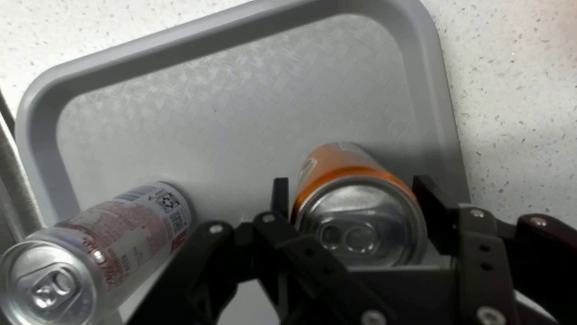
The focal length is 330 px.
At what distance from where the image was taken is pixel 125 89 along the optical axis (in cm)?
24.1

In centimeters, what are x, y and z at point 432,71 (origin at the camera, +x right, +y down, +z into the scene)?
(9.0, -5.8, 21.0)

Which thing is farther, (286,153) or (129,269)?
(286,153)

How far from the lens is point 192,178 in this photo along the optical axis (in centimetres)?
24.9

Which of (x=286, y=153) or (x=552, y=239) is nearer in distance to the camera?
(x=552, y=239)

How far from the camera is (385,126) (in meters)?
0.23

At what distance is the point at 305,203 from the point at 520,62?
17.8 cm

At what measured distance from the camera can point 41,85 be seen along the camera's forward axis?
0.769 ft

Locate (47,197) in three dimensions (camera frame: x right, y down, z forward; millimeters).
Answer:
(-184, 26, 251)

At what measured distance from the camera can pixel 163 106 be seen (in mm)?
241

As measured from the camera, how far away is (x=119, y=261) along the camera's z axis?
0.17 metres

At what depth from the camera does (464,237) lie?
0.336ft

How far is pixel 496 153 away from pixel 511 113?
2.8 centimetres

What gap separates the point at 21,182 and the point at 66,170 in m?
0.04

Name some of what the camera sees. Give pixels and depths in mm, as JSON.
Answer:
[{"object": "lid", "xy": [365, 212], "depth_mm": 142}]

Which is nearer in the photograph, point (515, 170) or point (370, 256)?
point (370, 256)

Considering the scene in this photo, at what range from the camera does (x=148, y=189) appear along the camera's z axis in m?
0.23

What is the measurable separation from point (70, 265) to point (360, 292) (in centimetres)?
14.0
